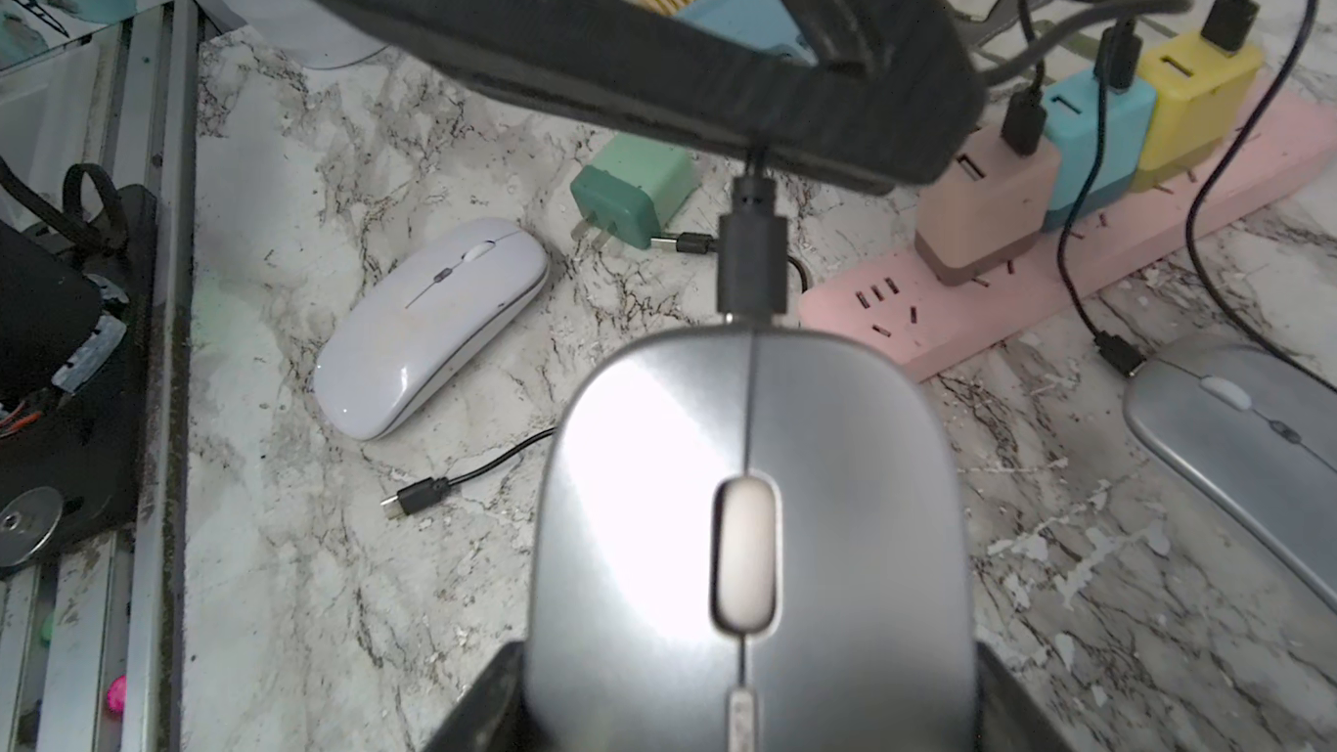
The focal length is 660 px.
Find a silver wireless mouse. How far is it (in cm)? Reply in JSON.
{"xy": [746, 676], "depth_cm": 7.2}
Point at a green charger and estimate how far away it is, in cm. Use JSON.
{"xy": [629, 211], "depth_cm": 29.4}
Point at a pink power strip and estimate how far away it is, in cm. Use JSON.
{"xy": [922, 322], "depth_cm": 24.3}
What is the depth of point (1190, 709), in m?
0.196
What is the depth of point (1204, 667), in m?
0.200
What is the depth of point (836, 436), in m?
0.079
